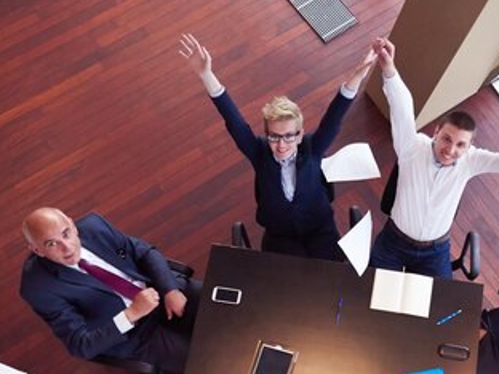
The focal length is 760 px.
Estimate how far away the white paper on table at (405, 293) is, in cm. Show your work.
Opposite edges: (372, 288), (431, 298)
Real size ≈ 24.2 cm
Size in the image = √((431 - 372)² + (298 - 288)²) = 60 px
Depth = focal length × real size / size in the image = 760 × 24.2 / 60 = 306.5 cm
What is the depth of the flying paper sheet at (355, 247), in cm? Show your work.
Opposite edges: (366, 212), (363, 275)
Real size ≈ 24.8 cm
Size in the image = √((366 - 363)² + (275 - 212)²) = 63 px
Depth = focal length × real size / size in the image = 760 × 24.8 / 63 = 299.2 cm
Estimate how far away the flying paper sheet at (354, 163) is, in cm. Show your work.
Opposite edges: (320, 166), (378, 167)
Real size ≈ 25.1 cm
Size in the image = √((378 - 320)² + (167 - 166)²) = 58 px
Depth = focal length × real size / size in the image = 760 × 25.1 / 58 = 328.9 cm
